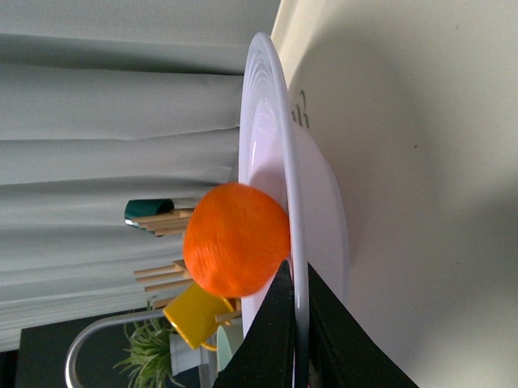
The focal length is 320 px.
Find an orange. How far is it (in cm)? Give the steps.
Pixel: (236, 242)
Edges: (201, 286), (267, 195)
Size in pixels = √((267 − 201)² + (286 − 195)²) = 112 px
True size ≈ 6.4 cm
Depth = focal length × true size ÷ size in pixels = 320 × 6.4 ÷ 112 = 18.3 cm
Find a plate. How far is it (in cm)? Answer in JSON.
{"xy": [267, 155], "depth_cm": 21.9}
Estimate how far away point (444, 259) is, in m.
0.102
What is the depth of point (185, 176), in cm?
48.8
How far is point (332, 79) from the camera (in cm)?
16.4
